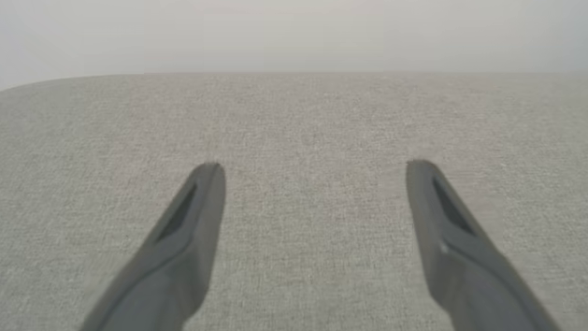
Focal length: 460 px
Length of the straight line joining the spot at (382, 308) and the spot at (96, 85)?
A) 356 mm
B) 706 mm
A) 356 mm
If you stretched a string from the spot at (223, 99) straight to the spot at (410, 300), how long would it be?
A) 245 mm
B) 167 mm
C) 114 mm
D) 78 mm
A) 245 mm
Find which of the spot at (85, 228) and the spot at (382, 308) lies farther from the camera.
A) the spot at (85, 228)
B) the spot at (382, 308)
A) the spot at (85, 228)
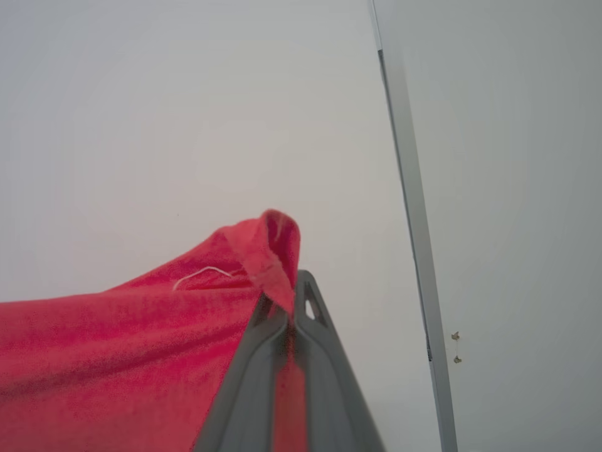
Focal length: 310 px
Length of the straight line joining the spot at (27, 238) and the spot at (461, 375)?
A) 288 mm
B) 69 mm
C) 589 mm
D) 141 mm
C) 589 mm
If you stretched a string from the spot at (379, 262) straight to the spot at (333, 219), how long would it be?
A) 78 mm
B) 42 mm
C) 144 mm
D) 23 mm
A) 78 mm
